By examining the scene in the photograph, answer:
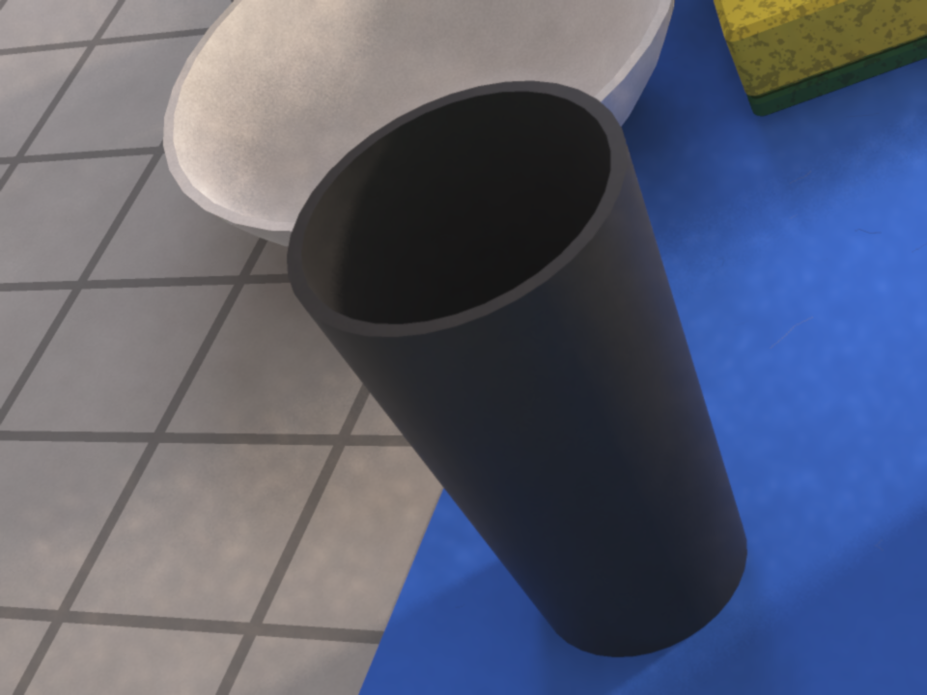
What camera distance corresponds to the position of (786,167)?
1.746ft

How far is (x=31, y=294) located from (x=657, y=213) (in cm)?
19.4

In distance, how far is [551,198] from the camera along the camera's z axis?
16.59 inches

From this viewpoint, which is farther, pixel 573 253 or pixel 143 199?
pixel 143 199

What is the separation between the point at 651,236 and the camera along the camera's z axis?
39.1 centimetres

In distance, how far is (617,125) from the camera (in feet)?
1.27

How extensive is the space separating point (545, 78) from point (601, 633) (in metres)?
0.20

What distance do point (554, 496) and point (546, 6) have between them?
0.777 feet

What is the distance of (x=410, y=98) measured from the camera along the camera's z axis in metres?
0.61

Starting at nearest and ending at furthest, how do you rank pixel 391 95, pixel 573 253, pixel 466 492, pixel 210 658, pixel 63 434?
pixel 573 253 < pixel 466 492 < pixel 210 658 < pixel 63 434 < pixel 391 95

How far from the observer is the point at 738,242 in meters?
0.52

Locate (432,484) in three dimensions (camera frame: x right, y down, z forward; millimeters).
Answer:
(-7, 32, 502)

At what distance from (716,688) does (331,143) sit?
0.23 m

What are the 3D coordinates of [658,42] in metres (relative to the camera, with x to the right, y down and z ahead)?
(0.048, -0.075, 0.526)

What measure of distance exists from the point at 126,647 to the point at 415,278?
0.439ft

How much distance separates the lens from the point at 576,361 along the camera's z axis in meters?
0.38

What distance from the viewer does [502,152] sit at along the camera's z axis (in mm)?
417

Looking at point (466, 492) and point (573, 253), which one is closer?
point (573, 253)

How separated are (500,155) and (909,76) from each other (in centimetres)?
16.3

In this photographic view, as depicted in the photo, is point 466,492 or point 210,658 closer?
point 466,492

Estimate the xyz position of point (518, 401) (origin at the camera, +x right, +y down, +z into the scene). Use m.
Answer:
(0.010, 0.010, 0.380)

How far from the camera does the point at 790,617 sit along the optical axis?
0.43m

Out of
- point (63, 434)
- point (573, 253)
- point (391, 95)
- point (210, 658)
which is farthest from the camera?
point (391, 95)
